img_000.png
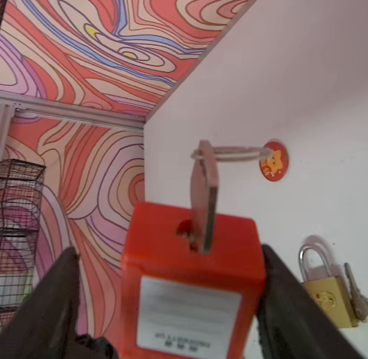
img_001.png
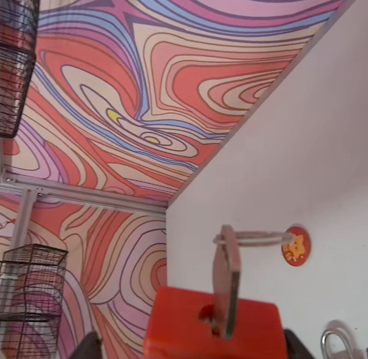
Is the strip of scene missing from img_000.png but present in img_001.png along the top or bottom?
Top
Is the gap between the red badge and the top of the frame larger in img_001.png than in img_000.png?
Yes
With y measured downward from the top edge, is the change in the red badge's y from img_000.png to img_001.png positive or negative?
Positive
